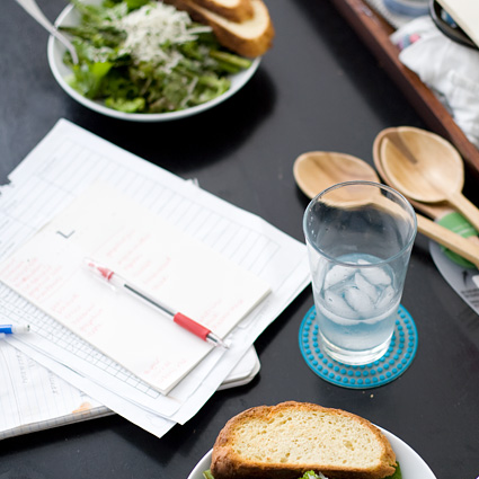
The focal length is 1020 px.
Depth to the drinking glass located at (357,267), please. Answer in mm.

The depth is 778mm.

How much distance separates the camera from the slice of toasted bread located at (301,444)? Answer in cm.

77.5cm from the camera.

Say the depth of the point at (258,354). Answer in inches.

Depth: 34.3in.

